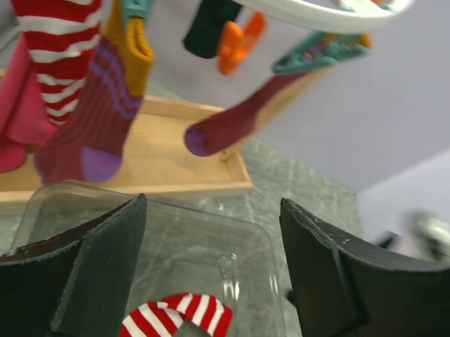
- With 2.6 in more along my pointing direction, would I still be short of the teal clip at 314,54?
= Yes
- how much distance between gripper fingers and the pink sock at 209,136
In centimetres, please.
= 33.5
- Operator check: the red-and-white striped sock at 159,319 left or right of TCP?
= left
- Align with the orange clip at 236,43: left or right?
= right
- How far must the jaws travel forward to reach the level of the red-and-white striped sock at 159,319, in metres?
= 0.013
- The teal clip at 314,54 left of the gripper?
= No
